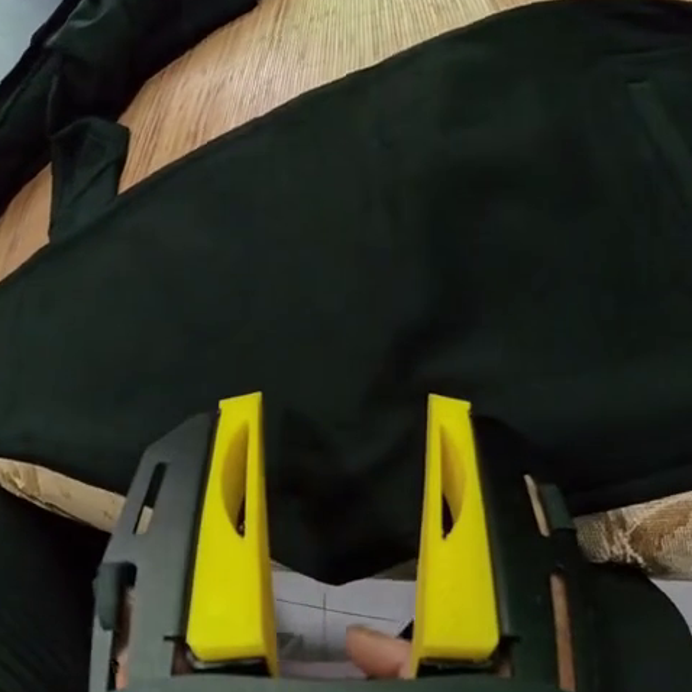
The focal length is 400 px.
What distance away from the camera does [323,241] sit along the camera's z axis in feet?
0.87

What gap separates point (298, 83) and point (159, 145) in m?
0.19

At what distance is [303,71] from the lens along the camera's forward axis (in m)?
0.37

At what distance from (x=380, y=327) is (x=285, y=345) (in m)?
0.06

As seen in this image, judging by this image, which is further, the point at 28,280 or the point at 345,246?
the point at 28,280

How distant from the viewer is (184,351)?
29.1 centimetres

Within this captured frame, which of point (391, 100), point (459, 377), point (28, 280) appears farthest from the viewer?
point (28, 280)

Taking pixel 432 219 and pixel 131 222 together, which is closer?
pixel 432 219

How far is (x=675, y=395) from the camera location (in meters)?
0.15

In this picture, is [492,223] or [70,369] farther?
[70,369]

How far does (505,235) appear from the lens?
21.3 centimetres

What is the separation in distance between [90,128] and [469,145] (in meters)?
0.56

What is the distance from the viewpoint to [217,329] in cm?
28.2

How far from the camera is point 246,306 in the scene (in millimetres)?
277

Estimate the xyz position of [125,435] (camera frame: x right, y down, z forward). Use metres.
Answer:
(-0.179, 0.066, 0.293)

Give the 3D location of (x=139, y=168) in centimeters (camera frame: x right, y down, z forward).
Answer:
(-25.0, -22.6, 44.6)

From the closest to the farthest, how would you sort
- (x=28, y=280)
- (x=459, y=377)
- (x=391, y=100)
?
(x=459, y=377)
(x=391, y=100)
(x=28, y=280)

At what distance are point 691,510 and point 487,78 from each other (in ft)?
0.97

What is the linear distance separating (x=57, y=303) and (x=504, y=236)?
1.541 feet

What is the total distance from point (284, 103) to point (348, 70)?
2.62 inches

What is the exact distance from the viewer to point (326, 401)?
8.91 inches

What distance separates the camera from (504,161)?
0.740 feet

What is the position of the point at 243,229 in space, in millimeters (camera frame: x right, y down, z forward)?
(-77, -90, 302)
